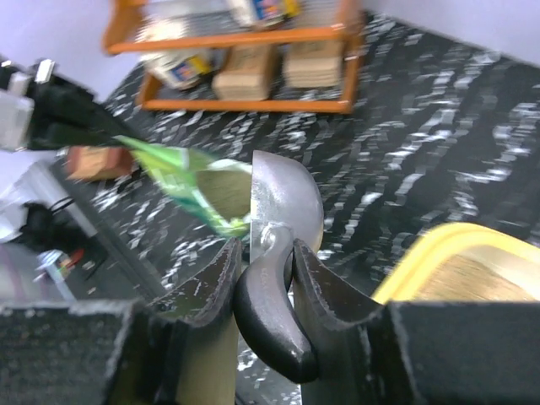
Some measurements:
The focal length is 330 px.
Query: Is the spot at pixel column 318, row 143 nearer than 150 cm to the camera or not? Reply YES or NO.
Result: YES.
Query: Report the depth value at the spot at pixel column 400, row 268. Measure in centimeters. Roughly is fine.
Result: About 42 cm.
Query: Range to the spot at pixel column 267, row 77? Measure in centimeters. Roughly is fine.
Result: About 67 cm.
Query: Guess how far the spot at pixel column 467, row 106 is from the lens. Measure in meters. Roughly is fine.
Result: About 0.56 m.
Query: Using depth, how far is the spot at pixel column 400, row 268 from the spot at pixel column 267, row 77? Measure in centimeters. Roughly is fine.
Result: About 46 cm.
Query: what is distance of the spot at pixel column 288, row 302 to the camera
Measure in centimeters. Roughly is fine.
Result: About 10 cm.
